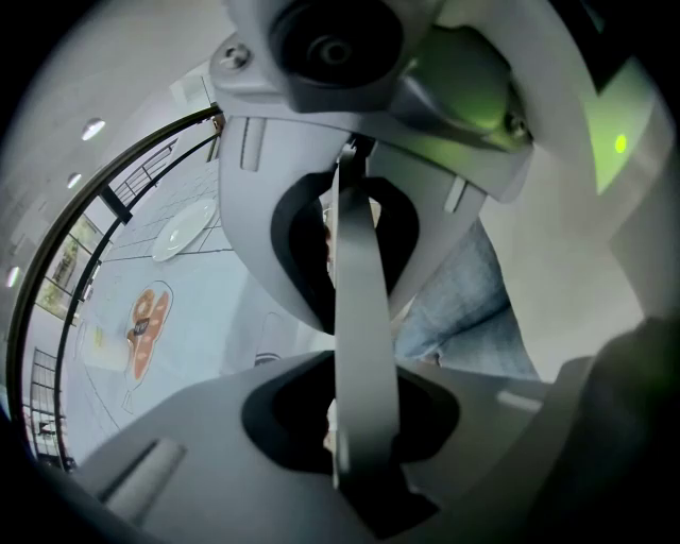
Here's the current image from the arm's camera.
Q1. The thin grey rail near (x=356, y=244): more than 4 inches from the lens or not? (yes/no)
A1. No

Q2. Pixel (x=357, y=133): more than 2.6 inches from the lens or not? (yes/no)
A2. No

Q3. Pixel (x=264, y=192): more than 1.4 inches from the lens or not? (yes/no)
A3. Yes

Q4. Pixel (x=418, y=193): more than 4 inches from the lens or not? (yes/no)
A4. No

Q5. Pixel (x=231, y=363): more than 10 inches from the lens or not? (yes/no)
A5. No

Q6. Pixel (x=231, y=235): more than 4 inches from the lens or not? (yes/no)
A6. No

